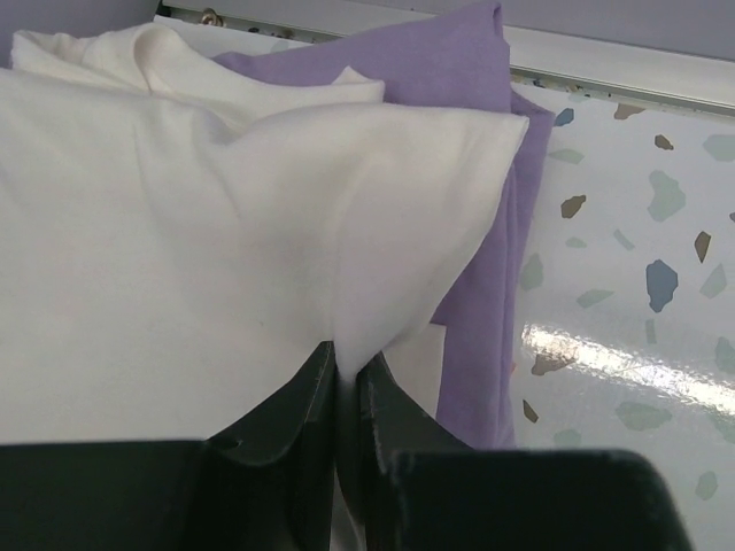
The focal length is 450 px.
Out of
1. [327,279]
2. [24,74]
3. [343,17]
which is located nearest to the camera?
[327,279]

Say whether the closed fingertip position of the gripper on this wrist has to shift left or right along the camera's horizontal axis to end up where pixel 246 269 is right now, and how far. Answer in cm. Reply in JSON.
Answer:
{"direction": "left", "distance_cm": 3.9}

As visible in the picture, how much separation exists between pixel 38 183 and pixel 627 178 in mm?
256

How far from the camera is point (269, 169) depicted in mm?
153

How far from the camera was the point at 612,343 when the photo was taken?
0.626ft

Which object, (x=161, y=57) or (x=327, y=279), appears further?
(x=161, y=57)

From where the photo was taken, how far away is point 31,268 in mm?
195

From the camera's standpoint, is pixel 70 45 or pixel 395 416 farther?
pixel 70 45

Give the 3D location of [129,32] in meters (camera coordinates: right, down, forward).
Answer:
(-0.104, -0.105, 0.188)

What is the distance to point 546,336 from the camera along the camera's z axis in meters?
0.20

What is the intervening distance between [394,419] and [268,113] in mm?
138

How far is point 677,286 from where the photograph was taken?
186 millimetres

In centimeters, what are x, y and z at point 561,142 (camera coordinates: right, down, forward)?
(8.4, -6.2, 20.1)

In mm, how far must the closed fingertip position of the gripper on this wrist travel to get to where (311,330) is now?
17

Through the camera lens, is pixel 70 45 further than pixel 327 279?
Yes

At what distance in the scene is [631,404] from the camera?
187 mm

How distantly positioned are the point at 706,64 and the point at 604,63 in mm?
42

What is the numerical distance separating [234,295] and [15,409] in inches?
4.57

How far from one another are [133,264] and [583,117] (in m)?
0.20

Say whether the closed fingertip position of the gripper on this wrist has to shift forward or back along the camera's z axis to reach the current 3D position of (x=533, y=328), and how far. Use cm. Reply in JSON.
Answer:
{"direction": "forward", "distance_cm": 5.1}

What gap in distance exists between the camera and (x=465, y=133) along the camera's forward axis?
5.48 inches

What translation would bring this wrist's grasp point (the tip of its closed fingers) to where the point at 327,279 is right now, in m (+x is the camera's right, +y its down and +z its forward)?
(-0.008, -0.024, 0.001)

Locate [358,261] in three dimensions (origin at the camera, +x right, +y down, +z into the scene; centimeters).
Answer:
(-0.5, -0.6, 14.3)

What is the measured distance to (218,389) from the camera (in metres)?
0.17

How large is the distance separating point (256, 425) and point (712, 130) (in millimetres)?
217

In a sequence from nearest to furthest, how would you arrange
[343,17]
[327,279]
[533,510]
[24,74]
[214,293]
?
[533,510] → [327,279] → [214,293] → [24,74] → [343,17]

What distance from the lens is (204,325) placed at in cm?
17.4
